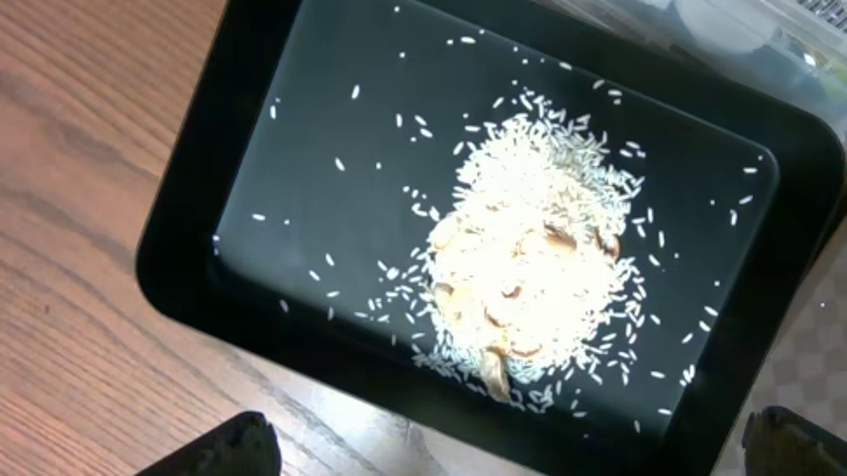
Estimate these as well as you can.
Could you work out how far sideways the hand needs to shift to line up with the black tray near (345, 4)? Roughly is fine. 8cm to the left
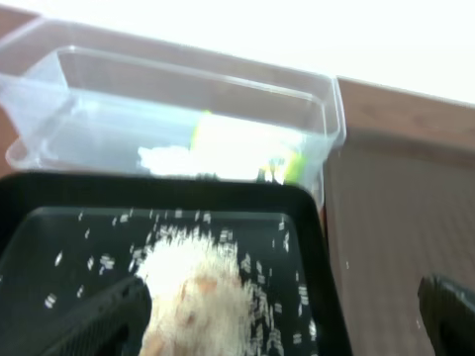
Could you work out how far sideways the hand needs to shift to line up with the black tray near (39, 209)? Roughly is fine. 22cm to the left
